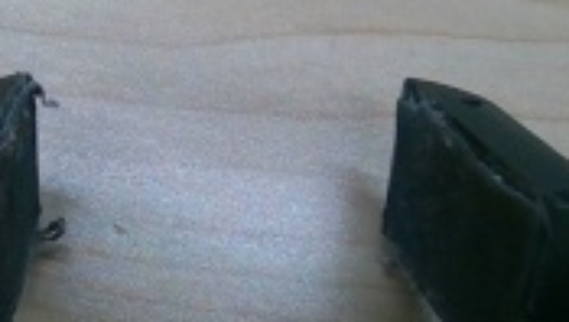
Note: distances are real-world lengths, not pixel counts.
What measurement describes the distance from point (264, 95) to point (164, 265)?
0.034 metres

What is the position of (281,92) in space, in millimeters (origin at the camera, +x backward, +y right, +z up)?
(-122, -1, 12)

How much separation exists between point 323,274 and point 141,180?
3.1 cm

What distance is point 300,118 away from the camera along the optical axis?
12.0cm

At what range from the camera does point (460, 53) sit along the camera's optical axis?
0.132 m

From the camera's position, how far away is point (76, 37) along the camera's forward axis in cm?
11.9

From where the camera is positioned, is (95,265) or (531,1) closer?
(95,265)

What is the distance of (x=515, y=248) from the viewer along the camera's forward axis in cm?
7.7

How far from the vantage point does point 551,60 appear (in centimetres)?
13.5

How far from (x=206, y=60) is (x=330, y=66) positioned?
0.022 metres

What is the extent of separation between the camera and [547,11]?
0.140 m

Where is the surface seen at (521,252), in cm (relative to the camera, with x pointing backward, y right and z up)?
(-7.6, 2.3, -0.9)

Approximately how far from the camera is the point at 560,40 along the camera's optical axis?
0.137 meters

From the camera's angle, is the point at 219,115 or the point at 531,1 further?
the point at 531,1

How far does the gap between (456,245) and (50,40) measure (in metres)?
0.074

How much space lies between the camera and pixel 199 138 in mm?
115

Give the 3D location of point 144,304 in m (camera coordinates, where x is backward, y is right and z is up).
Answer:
(-0.103, -0.021, -0.021)

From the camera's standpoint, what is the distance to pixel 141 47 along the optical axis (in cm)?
12.0

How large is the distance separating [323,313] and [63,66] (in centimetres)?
5.8
